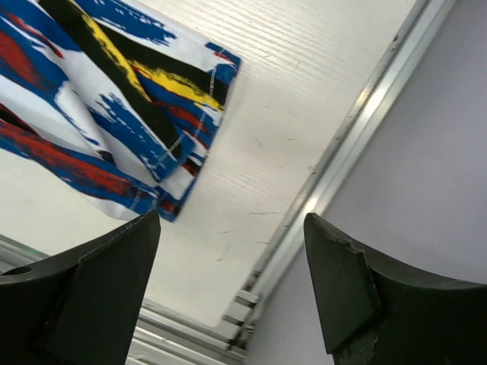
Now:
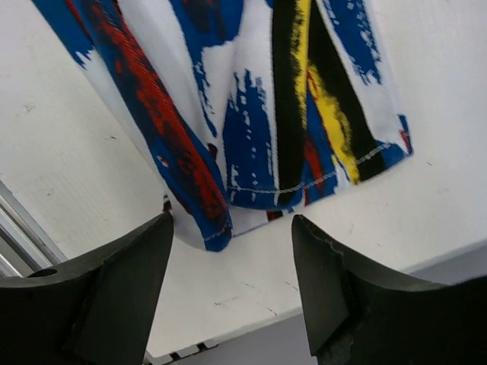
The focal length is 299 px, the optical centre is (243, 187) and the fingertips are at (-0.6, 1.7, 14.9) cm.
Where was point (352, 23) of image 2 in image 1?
[131, 20]
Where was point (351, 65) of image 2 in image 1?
[151, 42]
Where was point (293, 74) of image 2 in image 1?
[124, 75]
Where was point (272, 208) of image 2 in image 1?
[177, 164]
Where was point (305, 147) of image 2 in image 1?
[172, 111]
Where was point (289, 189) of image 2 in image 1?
[174, 145]
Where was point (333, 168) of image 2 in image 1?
[202, 111]
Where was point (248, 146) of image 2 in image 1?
[136, 136]
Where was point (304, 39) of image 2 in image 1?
[115, 51]
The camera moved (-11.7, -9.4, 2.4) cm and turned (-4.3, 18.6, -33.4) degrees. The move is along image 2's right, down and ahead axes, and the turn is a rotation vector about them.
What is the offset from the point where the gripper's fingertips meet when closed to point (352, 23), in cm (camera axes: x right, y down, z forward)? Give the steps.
Same point in image 1: (131, 20)
Lens distortion: small
Corrected for the turn = (131, 20) rotated by (4.3, -18.6, 33.4) degrees = (148, -107)
Shift in x = 148 - 352 = -204 px
Pixels from centre = 148 - 243 = -95 px
Depth = (focal length * move right - pixels from centre * move ahead) / shift = (299 * (-11.7) - (-95) * 2.4) / (-204) = (-3498.3 - (-228)) / (-204) = -3270.3 / (-204) = 16.0 cm
Right of the camera = (x - centre x) * depth / focal length = (352 - 243) * 16.0 / 299 = 5.8 cm
Down from the camera = (y - centre y) * depth / focal length = (23 - 187) * 16.0 / 299 = -8.8 cm
Offset = (right, down, depth) - fingertips = (5.8, -8.8, 16.0) - (-0.6, 1.7, 14.9) = (6.4, -10.5, 1.1) cm
Between the fingers? no
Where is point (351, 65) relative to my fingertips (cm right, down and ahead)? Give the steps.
Same point in image 1: (151, 42)
Lens distortion: small
Corrected for the turn = (151, 42) rotated by (4.3, -18.6, 33.4) degrees = (155, -67)
Shift in x = 155 - 351 = -196 px
Pixels from centre = 155 - 243 = -88 px
Depth = (focal length * move right - pixels from centre * move ahead) / shift = (299 * (-11.7) - (-88) * 2.4) / (-196) = (-3498.3 - (-211.2)) / (-196) = -3287.1 / (-196) = 16.8 cm
Right of the camera = (x - centre x) * depth / focal length = (351 - 243) * 16.8 / 299 = 6.1 cm
Down from the camera = (y - centre y) * depth / focal length = (65 - 187) * 16.8 / 299 = -6.9 cm
Offset = (right, down, depth) - fingertips = (6.1, -6.9, 16.8) - (-0.6, 1.7, 14.9) = (6.7, -8.6, 1.9) cm
Between the fingers? no
